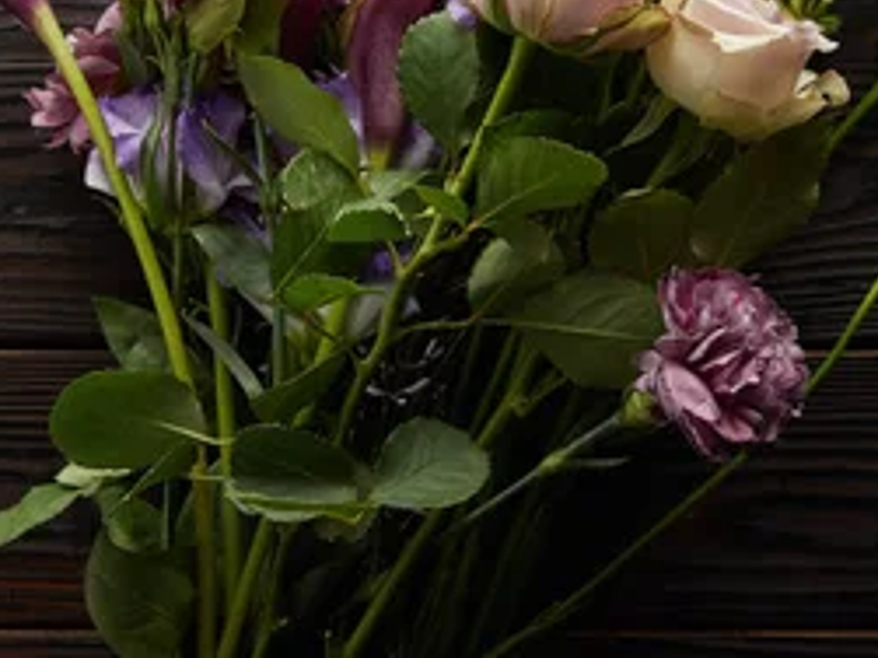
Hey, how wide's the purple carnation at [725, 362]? About 5.0 centimeters across.
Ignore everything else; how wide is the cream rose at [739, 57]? Somewhere near 5.2 centimeters.
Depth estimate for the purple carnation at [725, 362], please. 74.6 centimeters or so.
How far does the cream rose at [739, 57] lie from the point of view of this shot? I'd estimate 73.4 centimeters.
